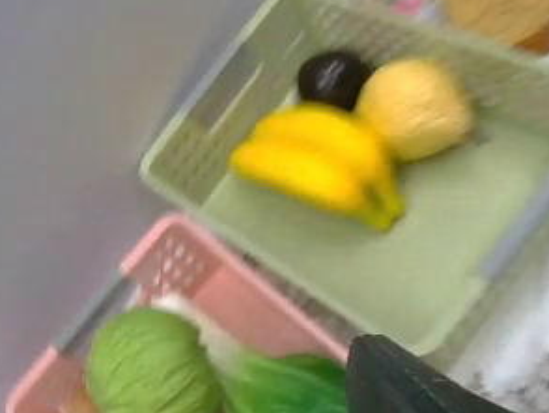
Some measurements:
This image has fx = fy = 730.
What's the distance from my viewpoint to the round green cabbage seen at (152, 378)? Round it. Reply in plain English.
The round green cabbage seen at (152, 378) sits about 0.45m away.
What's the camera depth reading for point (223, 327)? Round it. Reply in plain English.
0.59m.
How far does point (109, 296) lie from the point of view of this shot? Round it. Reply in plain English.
0.56m, roughly.
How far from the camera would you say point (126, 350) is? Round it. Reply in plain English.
Point (126, 350) sits about 0.46m away.
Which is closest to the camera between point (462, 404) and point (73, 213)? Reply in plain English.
Point (462, 404) is closer.
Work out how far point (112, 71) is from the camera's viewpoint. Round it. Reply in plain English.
Its depth is about 0.56m.
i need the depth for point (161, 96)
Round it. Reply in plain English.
Roughly 0.60m.
